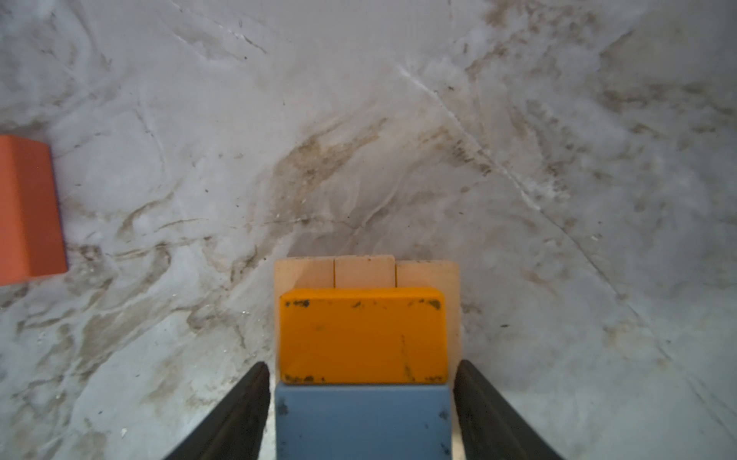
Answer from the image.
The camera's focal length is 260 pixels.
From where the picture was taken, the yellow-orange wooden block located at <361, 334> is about three inches away.
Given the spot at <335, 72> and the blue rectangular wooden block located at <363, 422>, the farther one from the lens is the spot at <335, 72>.
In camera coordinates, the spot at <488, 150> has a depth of five inches.
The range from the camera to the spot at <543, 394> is four inches.
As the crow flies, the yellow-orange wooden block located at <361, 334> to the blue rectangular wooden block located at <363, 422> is one inch.
